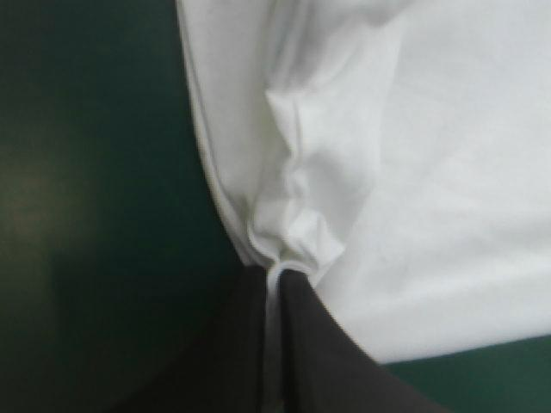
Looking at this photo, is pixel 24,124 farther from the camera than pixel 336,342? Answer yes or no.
Yes
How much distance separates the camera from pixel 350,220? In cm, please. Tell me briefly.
13 cm from the camera.
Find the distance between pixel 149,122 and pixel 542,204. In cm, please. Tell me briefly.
roughly 12 cm
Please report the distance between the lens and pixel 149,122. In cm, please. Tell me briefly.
12 cm.
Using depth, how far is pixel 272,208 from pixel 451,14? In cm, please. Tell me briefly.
~8 cm
